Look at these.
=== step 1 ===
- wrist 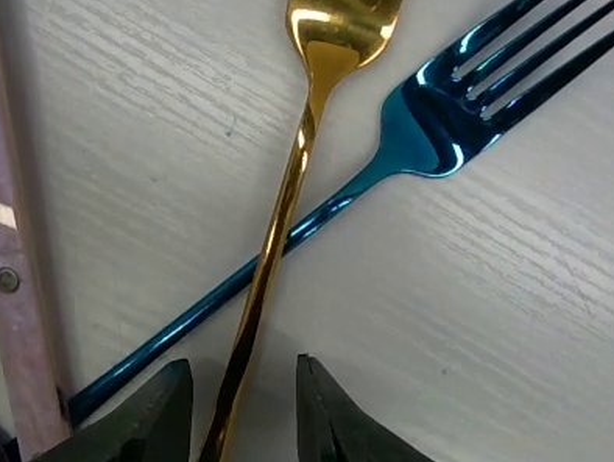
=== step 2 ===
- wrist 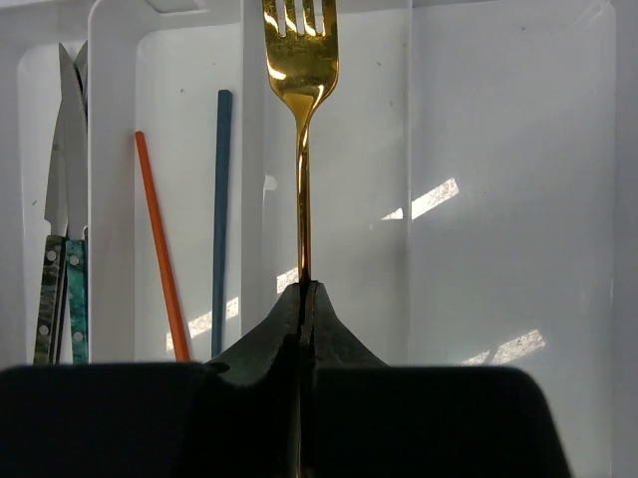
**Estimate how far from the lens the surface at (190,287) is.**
226 mm

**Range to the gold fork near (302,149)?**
135 mm

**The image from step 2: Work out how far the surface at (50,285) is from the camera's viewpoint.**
237 mm

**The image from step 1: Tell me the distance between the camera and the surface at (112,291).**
147 mm

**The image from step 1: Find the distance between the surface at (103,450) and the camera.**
85 mm

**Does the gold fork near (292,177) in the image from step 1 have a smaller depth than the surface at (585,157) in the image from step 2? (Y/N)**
Y

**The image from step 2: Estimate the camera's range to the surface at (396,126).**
207 mm

